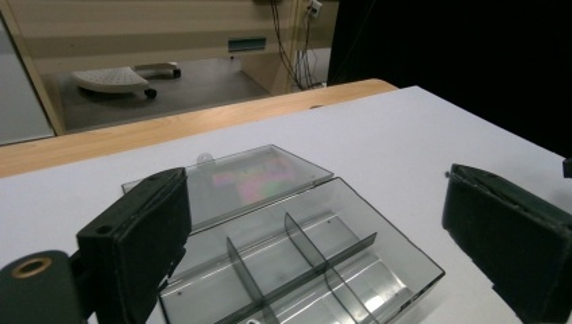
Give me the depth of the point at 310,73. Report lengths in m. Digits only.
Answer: 1.847
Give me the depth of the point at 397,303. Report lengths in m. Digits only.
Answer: 0.239
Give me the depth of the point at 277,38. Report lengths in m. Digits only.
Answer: 1.586
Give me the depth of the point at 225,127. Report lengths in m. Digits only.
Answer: 0.420
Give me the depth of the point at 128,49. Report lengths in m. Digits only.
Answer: 1.228
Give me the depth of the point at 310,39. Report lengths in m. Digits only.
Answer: 1.708
